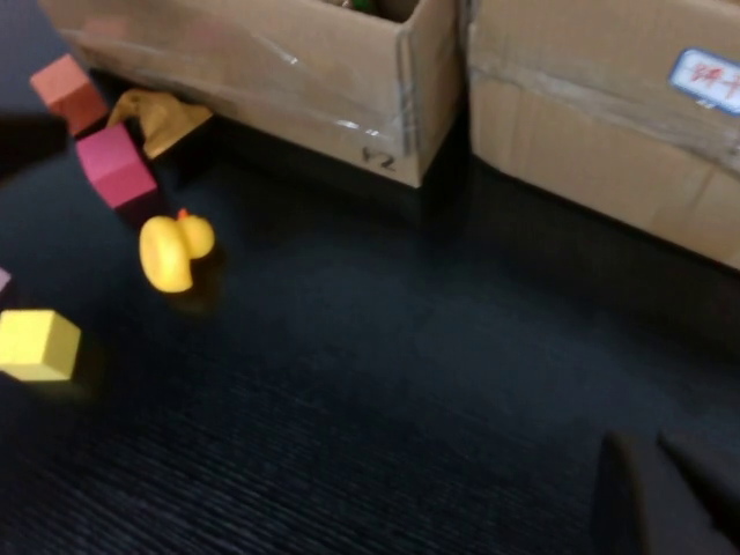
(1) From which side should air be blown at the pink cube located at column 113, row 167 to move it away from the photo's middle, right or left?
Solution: right
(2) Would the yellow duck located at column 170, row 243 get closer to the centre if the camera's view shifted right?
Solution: no
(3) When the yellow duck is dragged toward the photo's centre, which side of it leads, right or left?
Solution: right
